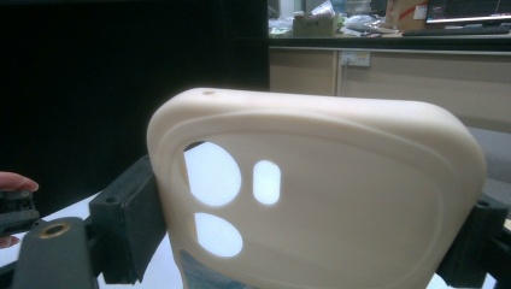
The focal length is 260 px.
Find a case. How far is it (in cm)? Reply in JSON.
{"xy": [313, 193], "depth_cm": 6.8}
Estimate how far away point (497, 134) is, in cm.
126.4
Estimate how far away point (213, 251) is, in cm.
8.3
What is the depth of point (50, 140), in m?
0.907
